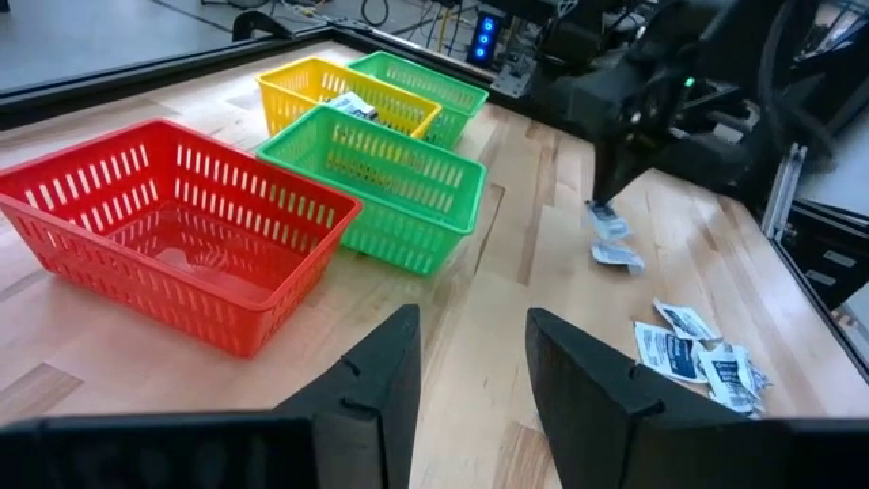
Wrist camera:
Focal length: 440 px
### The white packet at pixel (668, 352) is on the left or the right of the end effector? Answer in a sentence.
The white packet at pixel (668, 352) is positioned to the gripper's right.

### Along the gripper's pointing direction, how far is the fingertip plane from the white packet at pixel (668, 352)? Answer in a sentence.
The along-axis distance from the fingertips to the white packet at pixel (668, 352) works out to 20.7 cm.

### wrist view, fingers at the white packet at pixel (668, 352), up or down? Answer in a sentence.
From the wrist cam's viewpoint, getting the tool on the white packet at pixel (668, 352) means going down.

